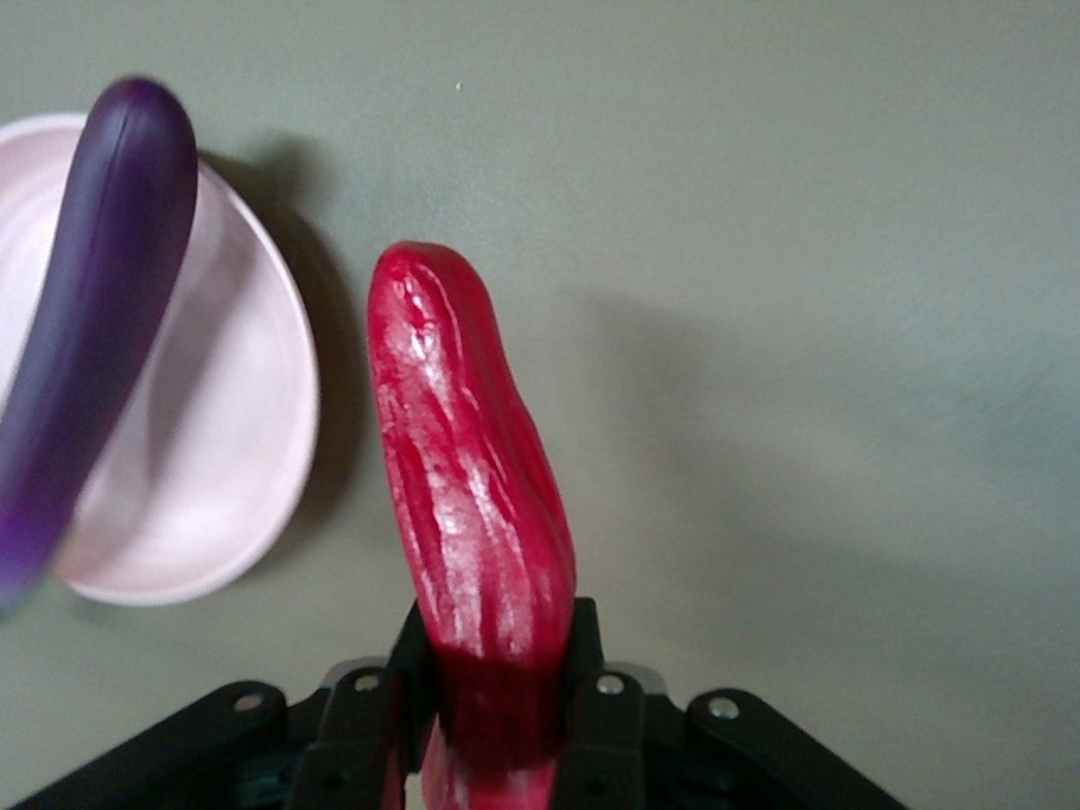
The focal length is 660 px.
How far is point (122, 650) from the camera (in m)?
0.312
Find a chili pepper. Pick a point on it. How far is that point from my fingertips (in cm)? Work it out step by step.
Where the fingertips would meet: pixel (504, 659), depth ≈ 16.4 cm
Chili pepper: pixel (471, 490), depth ≈ 11.9 cm
Forward = object depth - fingertip depth = 11.9 - 16.4 = -4.5 cm
Right of the fingertips ≈ -0.3 cm
Down from the fingertips ≈ -4.8 cm
Straight-line distance = √(forward² + right² + down²) = √((-4.5)² + (-0.3)² + (-4.8)²) = 6.6 cm
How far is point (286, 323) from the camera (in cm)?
25.0
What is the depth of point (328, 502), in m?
0.277
